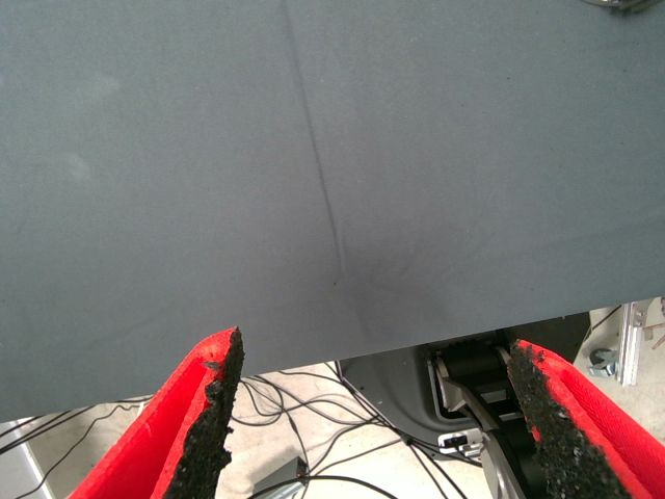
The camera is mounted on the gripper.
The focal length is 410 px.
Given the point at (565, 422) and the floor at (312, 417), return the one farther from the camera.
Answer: the floor at (312, 417)
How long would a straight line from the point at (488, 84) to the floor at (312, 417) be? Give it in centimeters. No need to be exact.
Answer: about 130 cm
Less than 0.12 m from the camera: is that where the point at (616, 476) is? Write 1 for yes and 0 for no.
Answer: 1
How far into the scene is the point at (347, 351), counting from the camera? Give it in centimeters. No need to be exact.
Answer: about 33 cm
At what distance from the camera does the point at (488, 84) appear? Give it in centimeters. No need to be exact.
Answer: about 28 cm
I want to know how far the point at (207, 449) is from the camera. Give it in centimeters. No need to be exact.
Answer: about 7 cm
